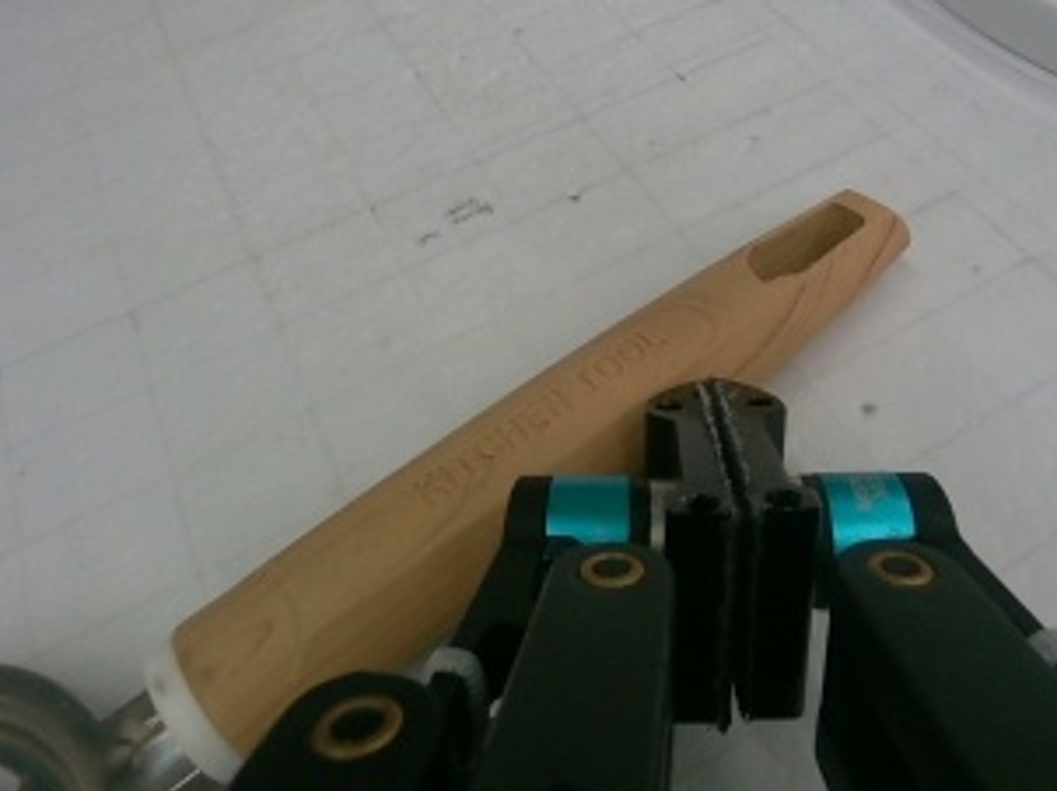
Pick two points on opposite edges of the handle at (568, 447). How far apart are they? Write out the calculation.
Physical size ≈ 12.1 cm
Endpoints: (169, 733), (893, 216)
Apparent size = √((893 - 169)² + (733 - 216)²) = 890 px
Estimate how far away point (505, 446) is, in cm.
9.0
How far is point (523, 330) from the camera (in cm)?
12.9
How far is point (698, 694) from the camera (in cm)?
7.6
